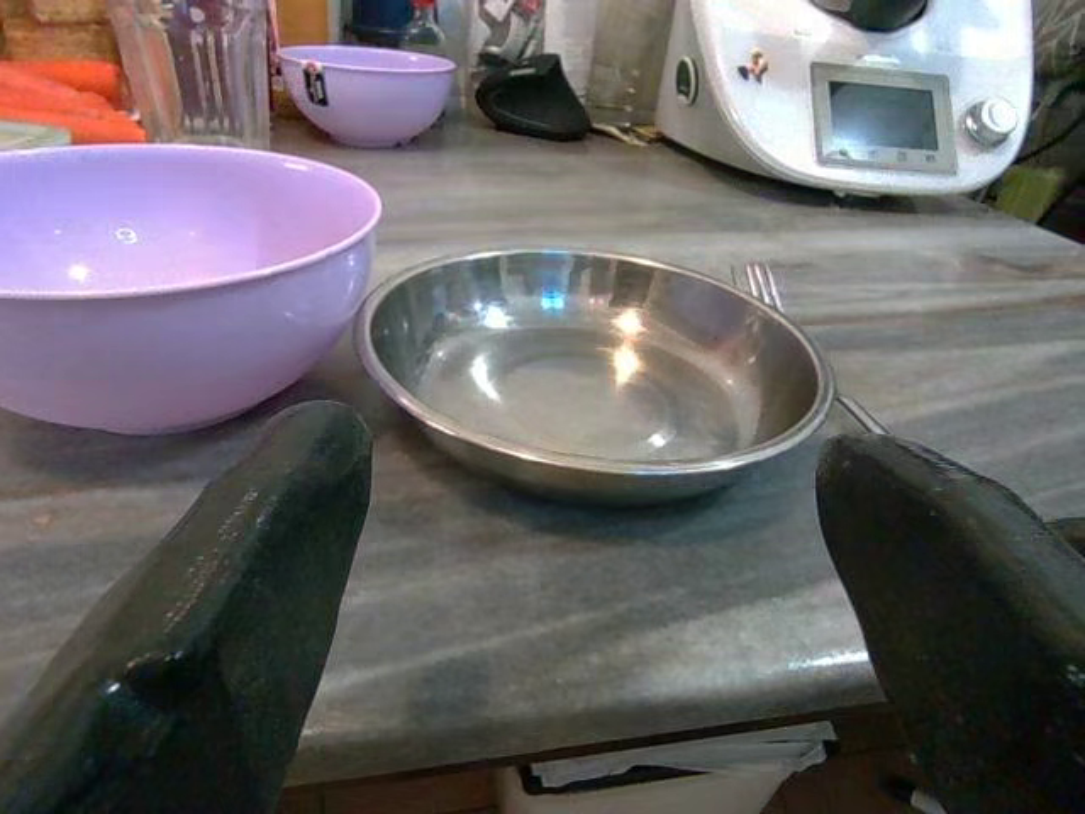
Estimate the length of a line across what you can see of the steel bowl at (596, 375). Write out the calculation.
Real size ≈ 14.8 cm
Endpoints: (356, 339), (830, 410)
Size in the image = √((830 − 356)² + (410 − 339)²) = 479 px
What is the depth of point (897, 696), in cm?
8.0
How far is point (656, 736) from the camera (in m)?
0.161
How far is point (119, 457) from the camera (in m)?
0.203
